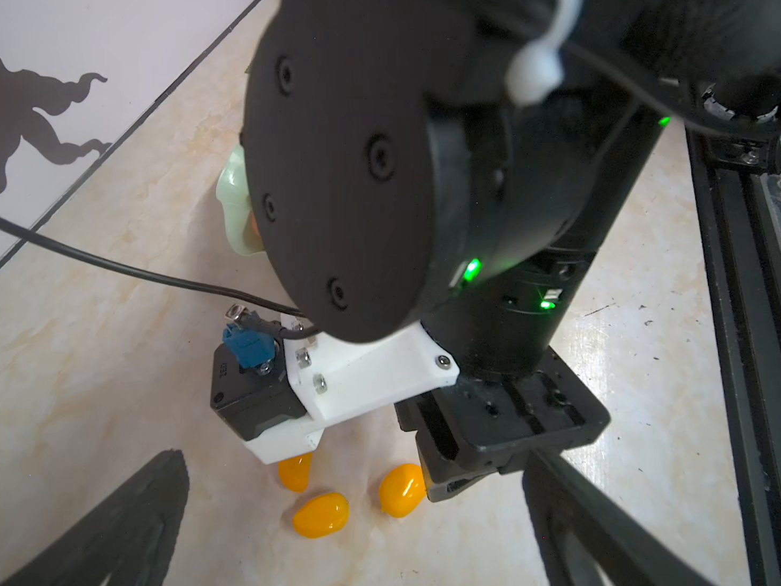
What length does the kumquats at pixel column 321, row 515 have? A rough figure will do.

Looks like 4 cm.

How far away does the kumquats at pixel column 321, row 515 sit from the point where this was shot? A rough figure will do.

About 24 cm from the camera.

